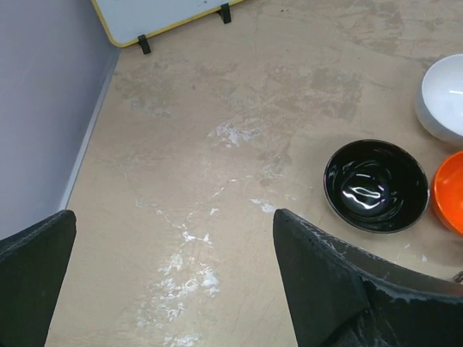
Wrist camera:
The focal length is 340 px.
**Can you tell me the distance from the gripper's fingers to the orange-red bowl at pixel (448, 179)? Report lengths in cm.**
It's 39.5cm.

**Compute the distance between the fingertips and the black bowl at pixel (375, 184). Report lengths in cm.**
roughly 35.7cm

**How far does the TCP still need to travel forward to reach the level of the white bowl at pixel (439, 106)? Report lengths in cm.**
Around 26.1cm to go.

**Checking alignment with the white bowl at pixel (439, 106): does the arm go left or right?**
For the white bowl at pixel (439, 106), it's right.

